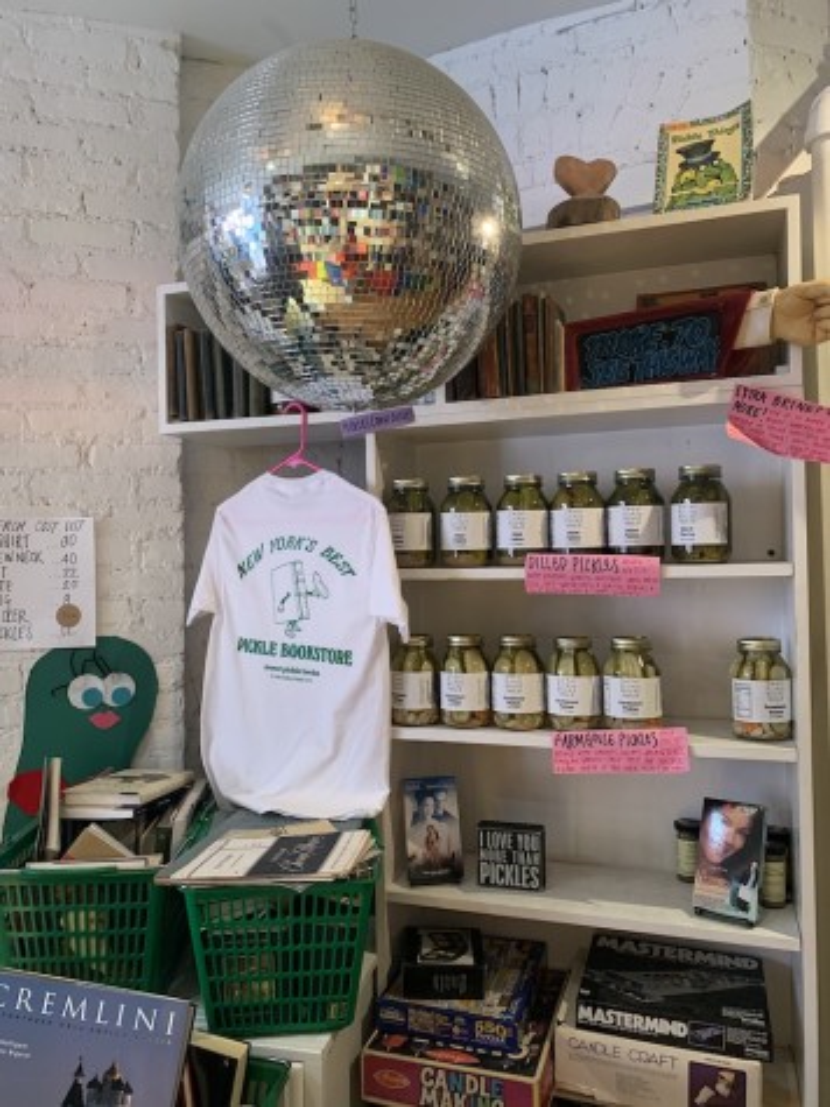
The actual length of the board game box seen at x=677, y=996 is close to thirty-four centimetres.
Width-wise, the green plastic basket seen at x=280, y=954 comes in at thirty centimetres.
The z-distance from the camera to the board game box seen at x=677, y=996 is two hundred seven centimetres.
